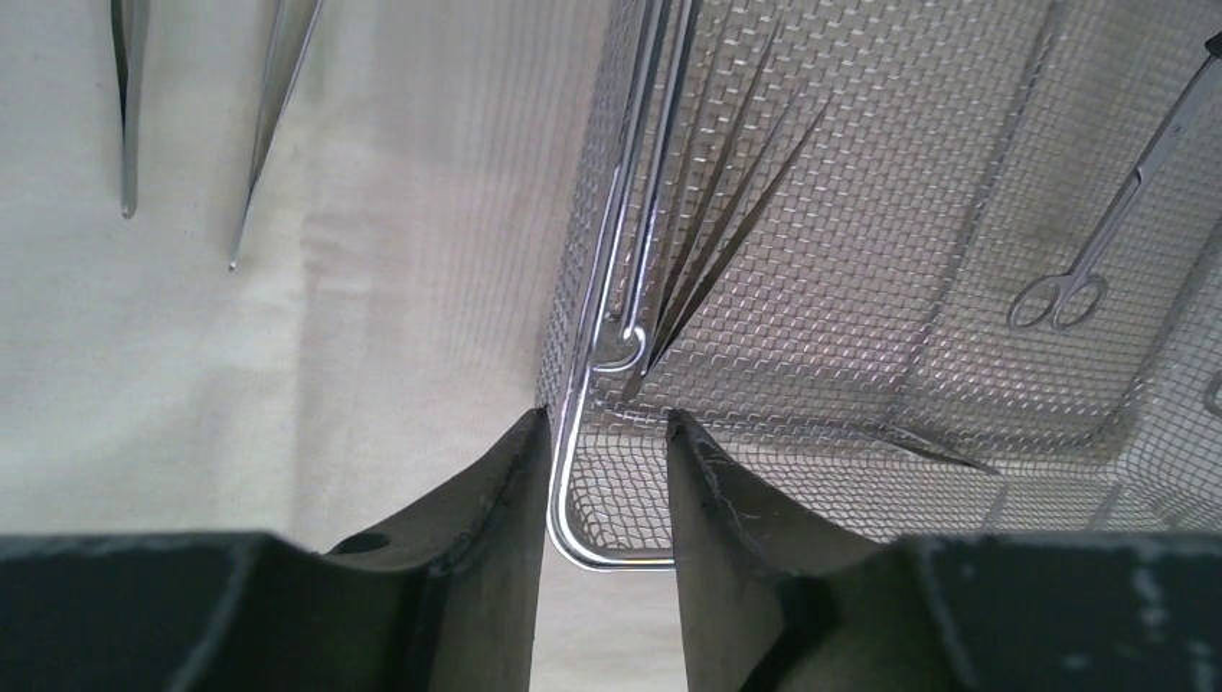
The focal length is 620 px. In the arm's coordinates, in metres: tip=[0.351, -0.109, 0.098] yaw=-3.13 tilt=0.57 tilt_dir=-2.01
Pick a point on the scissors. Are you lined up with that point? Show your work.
Scissors: pixel (1058, 287)
Spot straight below the gripper: (551, 321)
Gap right in the picture ≈ 0.242 m
Gap up in the picture ≈ -0.009 m (measured parallel to the ground, though from here the point appears above the landing spot)
Picture right, in the arm's axes = (cos(yaw), sin(yaw)) = (cos(-3.13), sin(-3.13)) = (-1.000, -0.012)
Picture up, in the arm's axes = (-sin(yaw), cos(yaw)) = (0.012, -1.000)
Move = gap right * picture right + gap up * picture up = 0.242 * (-1.000, -0.012) + (-0.009) * (0.012, -1.000) = (-0.242, 0.006) m
New position = tip + move = (0.351, -0.109) + (-0.242, 0.006) = (0.109, -0.103) m
Distance to move = sqrt((-0.242)^2 + 0.006^2) = 0.242 m
Lined up (within 0.02 m)? 0.242 >= 0.02, so no
